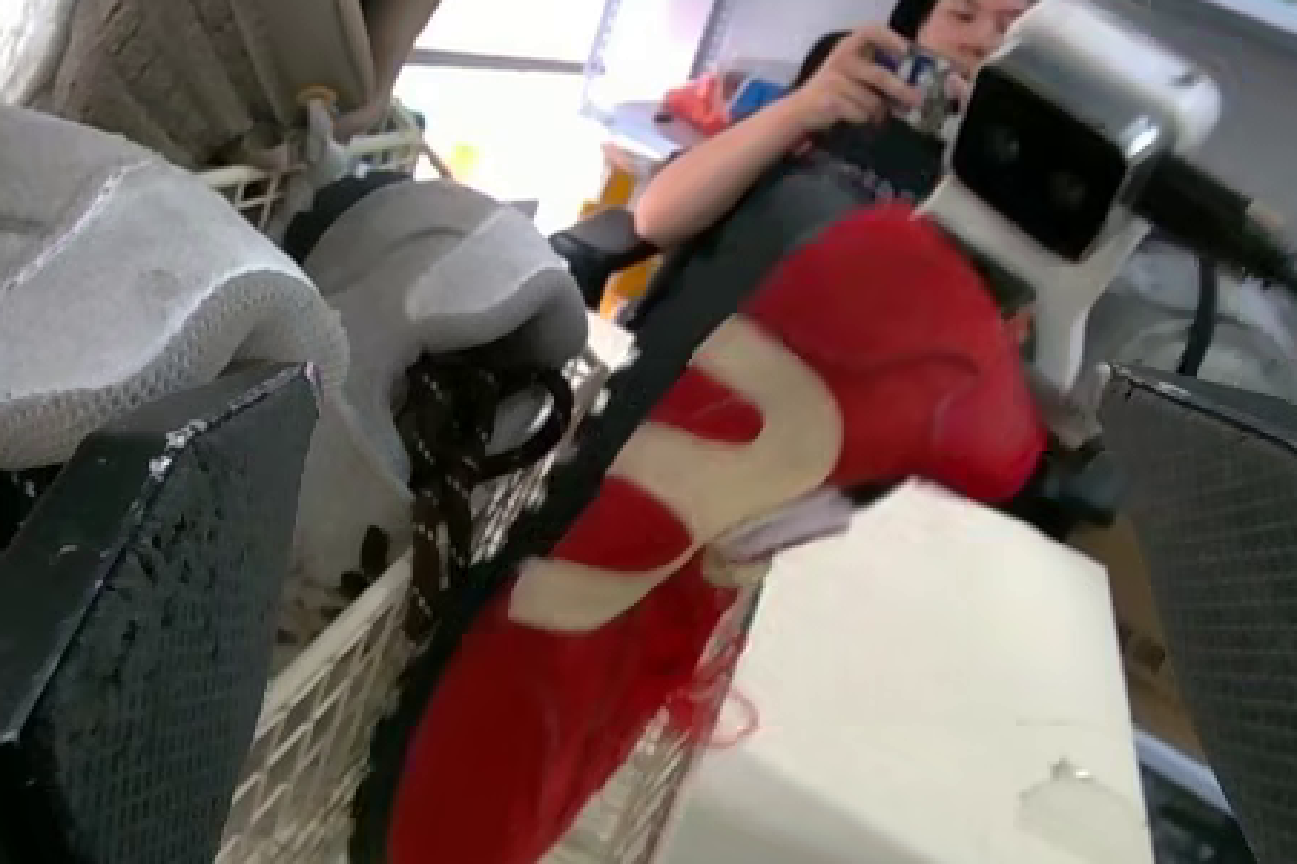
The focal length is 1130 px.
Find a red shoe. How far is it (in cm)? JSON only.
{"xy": [865, 371], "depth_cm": 18.5}
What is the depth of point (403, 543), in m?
0.215
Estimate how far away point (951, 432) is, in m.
0.184
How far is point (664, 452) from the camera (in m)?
0.188
